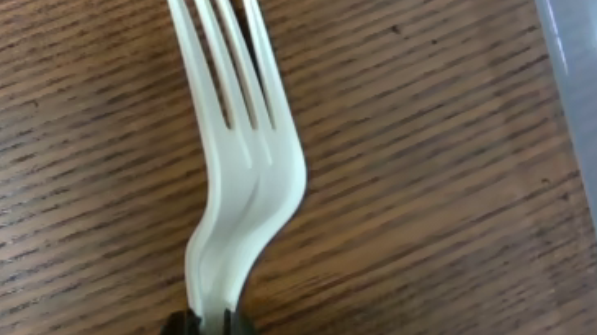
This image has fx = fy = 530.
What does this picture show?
A white plastic-looking fork lies on a brown wood-grain surface, with the edge of a greyish object at the right.

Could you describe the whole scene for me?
A pale fork with four tines rests on a brown surface with dark streaks of wood grain, its tines pointing toward the top of the picture. Dark tips, probably the gripper's, are just visible at the bottom by the fork's handle. Along the right side is part of a smooth, greyish object that is mostly out of view.

What's the distance from my viewpoint to the spot at (40, 178)? In cm, please.
9.1 centimetres from the camera.

In this picture, how far from the camera is the white fork near (242, 165)? In cm, please.
9.9 centimetres, roughly.

7 centimetres: is the spot at (527, 85) farther than that from the camera? (yes/no)
Yes

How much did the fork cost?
The photo can't tell me what it cost.

Tell me how far it is between the spot at (79, 175) and the white fork near (242, 165). In cm, please.
Somewhere around 3.0 centimetres.

